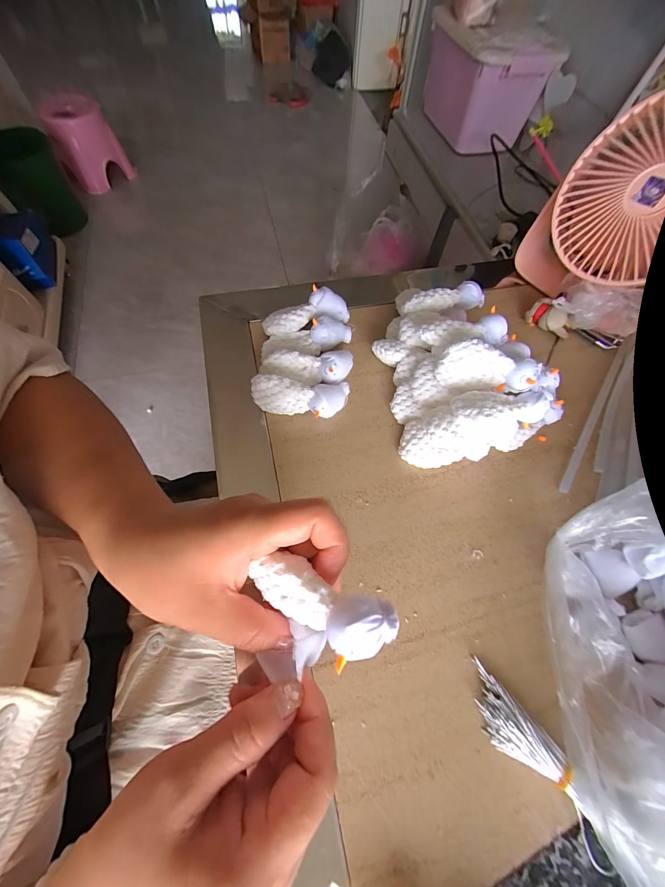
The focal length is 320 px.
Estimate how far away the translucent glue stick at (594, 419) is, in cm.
32.1
